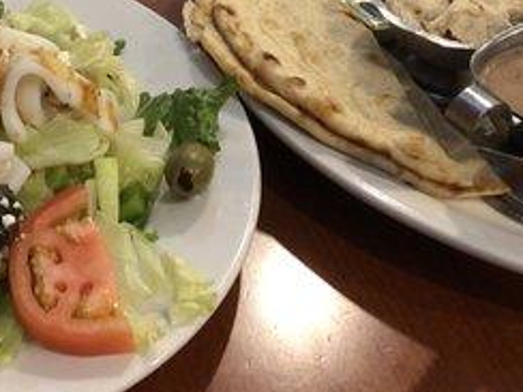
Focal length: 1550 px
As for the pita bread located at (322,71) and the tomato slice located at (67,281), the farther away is the pita bread.
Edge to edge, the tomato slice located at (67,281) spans 43 mm.
